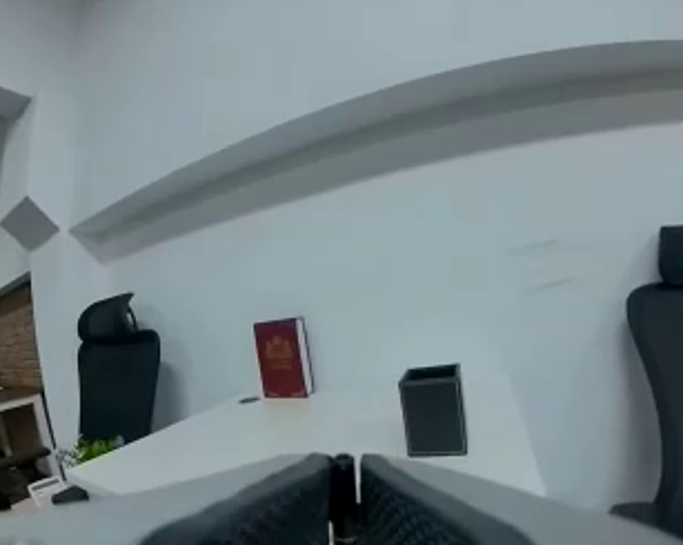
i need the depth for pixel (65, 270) about 118.0 cm
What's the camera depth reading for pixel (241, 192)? about 105.1 cm
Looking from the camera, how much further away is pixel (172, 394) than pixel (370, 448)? about 64.7 cm
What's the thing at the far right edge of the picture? It's a black office chair with a headrest.
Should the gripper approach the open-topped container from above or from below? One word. Above
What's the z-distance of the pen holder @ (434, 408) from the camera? about 43.2 cm
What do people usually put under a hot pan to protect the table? A trivet or heat mat
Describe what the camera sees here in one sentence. A white desk against a pale wall holds a red hardcover book and a dark open-topped holder, with black office chairs on either side and the gripper at the bottom.
